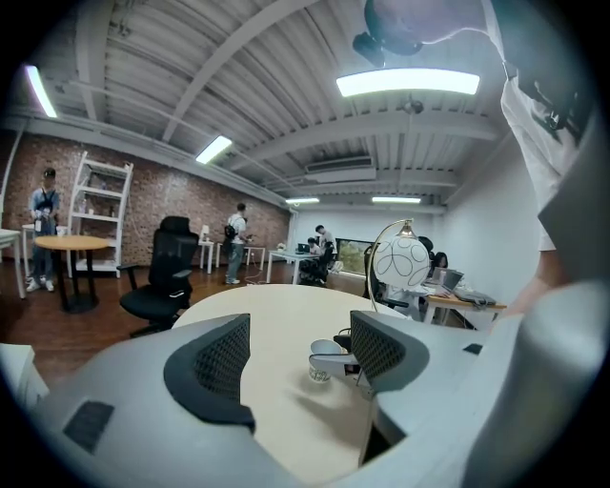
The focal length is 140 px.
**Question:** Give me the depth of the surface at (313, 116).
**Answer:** 1899 mm.

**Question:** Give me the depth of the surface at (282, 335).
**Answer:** 456 mm.

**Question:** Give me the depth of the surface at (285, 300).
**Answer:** 746 mm.

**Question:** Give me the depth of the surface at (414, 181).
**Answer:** 2827 mm.

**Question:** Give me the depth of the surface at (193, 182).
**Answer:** 3087 mm.

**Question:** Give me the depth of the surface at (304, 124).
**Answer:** 2118 mm.

